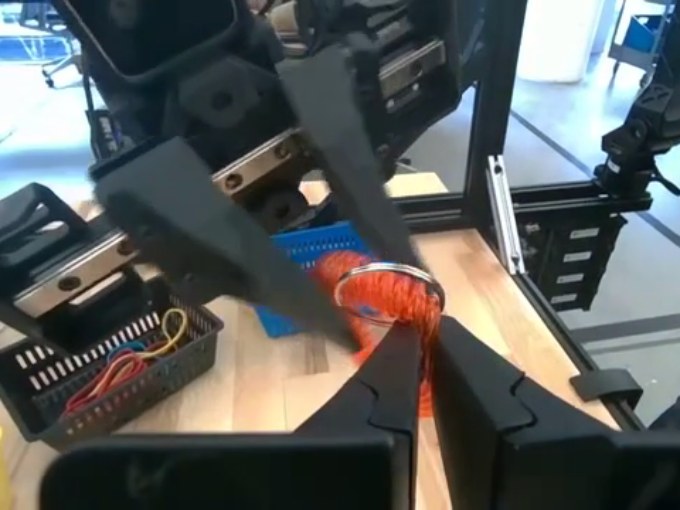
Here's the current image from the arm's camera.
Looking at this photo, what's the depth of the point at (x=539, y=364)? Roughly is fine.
Looks like 42 cm.
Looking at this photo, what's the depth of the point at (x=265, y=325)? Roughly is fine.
Looks like 46 cm.
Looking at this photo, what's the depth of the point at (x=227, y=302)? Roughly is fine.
Looks like 52 cm.
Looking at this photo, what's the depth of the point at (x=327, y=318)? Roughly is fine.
Looks like 11 cm.
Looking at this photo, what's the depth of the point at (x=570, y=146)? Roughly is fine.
Looks like 285 cm.
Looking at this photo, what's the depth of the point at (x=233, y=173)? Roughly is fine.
Looks like 16 cm.
